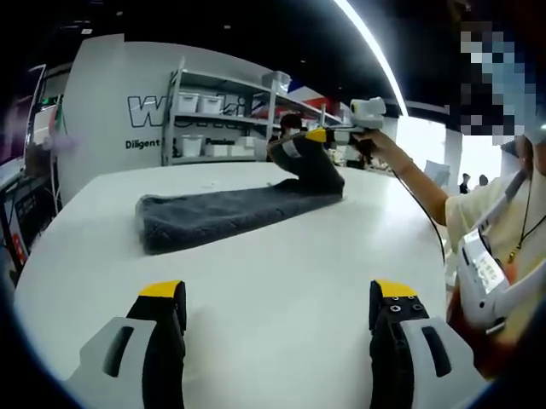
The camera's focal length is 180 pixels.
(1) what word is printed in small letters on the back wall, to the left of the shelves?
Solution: diligent
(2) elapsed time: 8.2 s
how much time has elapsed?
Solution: 8.2 s
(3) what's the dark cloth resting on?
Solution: a white tabletop
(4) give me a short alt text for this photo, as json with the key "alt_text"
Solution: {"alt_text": "a gripper's-eye view of a dark folded cloth on a white table, with a person holding another gripper and shelves of bins behind"}
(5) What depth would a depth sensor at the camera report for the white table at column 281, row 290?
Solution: 0.15 m
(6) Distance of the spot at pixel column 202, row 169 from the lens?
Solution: 0.86 m
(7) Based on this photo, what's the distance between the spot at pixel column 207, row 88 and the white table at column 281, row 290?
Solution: 3.03 m
